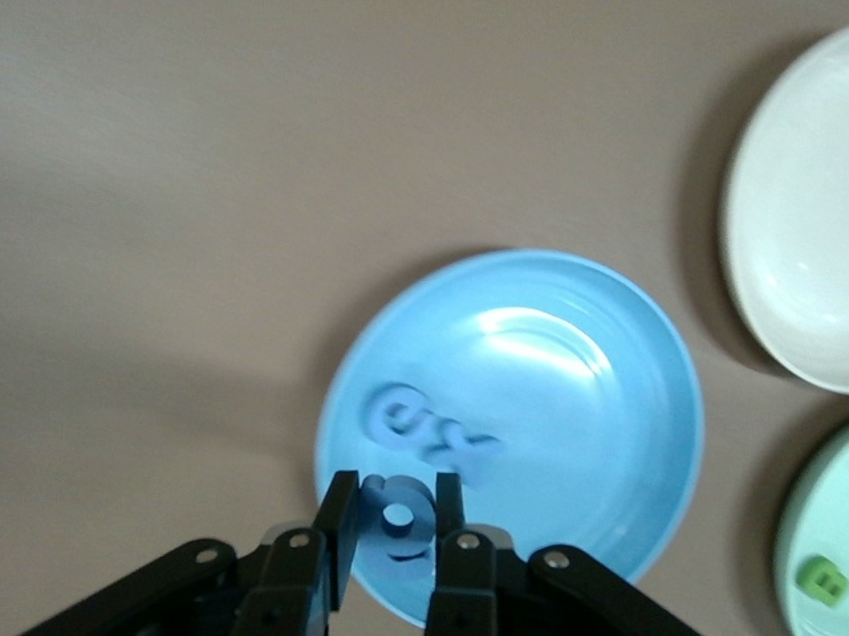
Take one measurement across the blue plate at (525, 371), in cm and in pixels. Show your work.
Actual size ≈ 19.5 cm
Opposite edges: (318, 467), (698, 388)
Size in pixels = √((698 − 318)² + (467 − 388)²) = 388 px
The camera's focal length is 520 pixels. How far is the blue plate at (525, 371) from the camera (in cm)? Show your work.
Distance from the camera = focal length × actual size ÷ size in pixels = 520 × 19.5 ÷ 388 = 26.1 cm
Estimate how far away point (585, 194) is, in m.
0.267
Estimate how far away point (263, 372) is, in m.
0.244
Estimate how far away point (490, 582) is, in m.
0.106
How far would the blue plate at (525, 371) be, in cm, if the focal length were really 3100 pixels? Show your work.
Distance from the camera = focal length × actual size ÷ size in pixels = 3100 × 19.5 ÷ 388 = 155.8 cm
